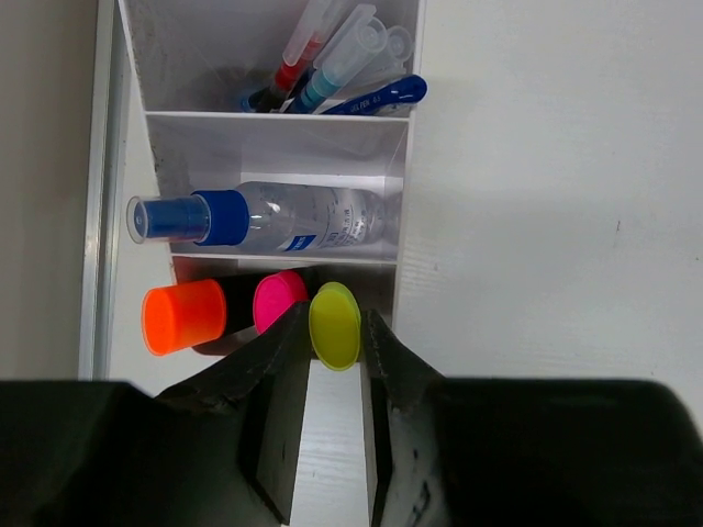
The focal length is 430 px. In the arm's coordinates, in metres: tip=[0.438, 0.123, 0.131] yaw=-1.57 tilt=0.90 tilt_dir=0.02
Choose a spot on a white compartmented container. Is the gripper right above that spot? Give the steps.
White compartmented container: pixel (276, 119)
Going straight down, the gripper lands at: (333, 315)
Error right in the picture ~ -0.020 m
Error up in the picture ~ 0.067 m
Picture right, in the arm's axes = (cos(yaw), sin(yaw)) = (cos(-1.57), sin(-1.57)) = (0.001, -1.000)
Picture up, in the arm's axes = (-sin(yaw), cos(yaw)) = (1.000, 0.001)
Move = error right * picture right + error up * picture up = -0.020 * (0.001, -1.000) + 0.067 * (1.000, 0.001) = (0.067, 0.020) m
Goal = tip + move = (0.438, 0.123) + (0.067, 0.020) = (0.505, 0.143) m
Distance to move = sqrt(0.067**2 + 0.020**2) = 0.070 m
Lined up (within 0.02 m)? 0.070 >= 0.02, so no
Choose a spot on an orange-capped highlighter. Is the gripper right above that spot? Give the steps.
Orange-capped highlighter: pixel (181, 316)
Going straight down, the gripper lands at: (333, 315)
Error right in the picture ~ -0.059 m
Error up in the picture ~ -0.003 m
Picture right, in the arm's axes = (cos(yaw), sin(yaw)) = (cos(-1.57), sin(-1.57)) = (0.001, -1.000)
Picture up, in the arm's axes = (-sin(yaw), cos(yaw)) = (1.000, 0.001)
Move = error right * picture right + error up * picture up = -0.059 * (0.001, -1.000) + (-0.003) * (1.000, 0.001) = (-0.003, 0.059) m
Goal = tip + move = (0.438, 0.123) + (-0.003, 0.059) = (0.435, 0.182) m
Distance to move = sqrt((-0.003)**2 + 0.059**2) = 0.059 m
Lined up (within 0.02 m)? 0.059 >= 0.02, so no
